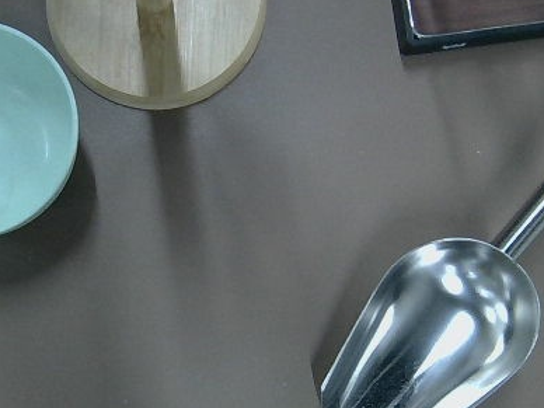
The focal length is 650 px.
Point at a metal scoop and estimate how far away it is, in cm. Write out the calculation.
Location: (446, 328)
Edge pixels: (440, 239), (532, 347)
Span in pixels = √((532 − 440)² + (347 − 239)²) = 142 px
Real span ≈ 8.4 cm
Distance = focal length × real span / span in pixels = 650 × 8.4 / 142 = 38.5 cm
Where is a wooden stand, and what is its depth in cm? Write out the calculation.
Location: (153, 27)
Edge pixels: (51, 30), (261, 30)
Span in pixels = 261 − 51 = 210 px
Real span ≈ 14.2 cm
Distance = focal length × real span / span in pixels = 650 × 14.2 / 210 = 44.0 cm
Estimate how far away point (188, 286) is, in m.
0.434
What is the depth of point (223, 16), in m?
0.437
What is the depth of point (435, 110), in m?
0.440
